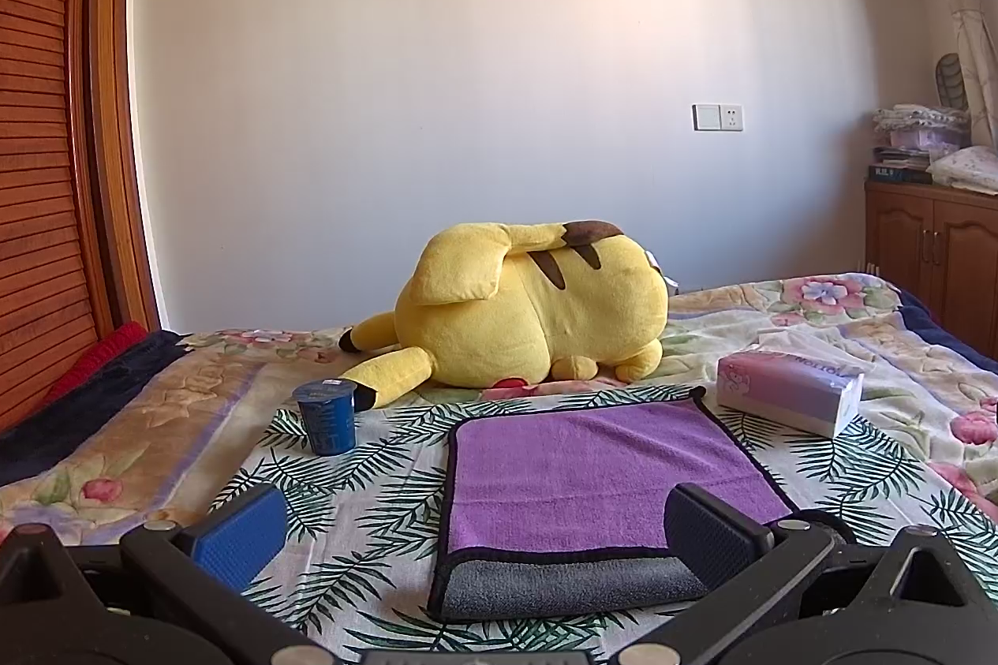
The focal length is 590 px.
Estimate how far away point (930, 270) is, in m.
1.39
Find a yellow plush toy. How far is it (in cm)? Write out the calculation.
Location: (521, 311)
Edges: (503, 224), (512, 382)
Apparent size = sqrt((512 - 503)**2 + (382 - 224)**2) = 158 px
Physical size ~ 21.7 cm
Depth = focal length * physical size / apparent size = 590 * 21.7 / 158 = 81.0 cm
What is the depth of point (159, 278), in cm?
183.3
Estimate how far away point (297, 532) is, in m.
0.46
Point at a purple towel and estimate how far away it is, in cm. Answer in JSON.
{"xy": [592, 476], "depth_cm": 50.5}
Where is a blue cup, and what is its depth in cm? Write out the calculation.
Location: (326, 416)
Edges: (325, 379), (325, 456)
Apparent size = 456 - 379 = 77 px
Physical size ~ 8.0 cm
Depth = focal length * physical size / apparent size = 590 * 8.0 / 77 = 61.3 cm
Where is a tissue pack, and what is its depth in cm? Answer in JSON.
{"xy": [790, 390], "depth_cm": 55.3}
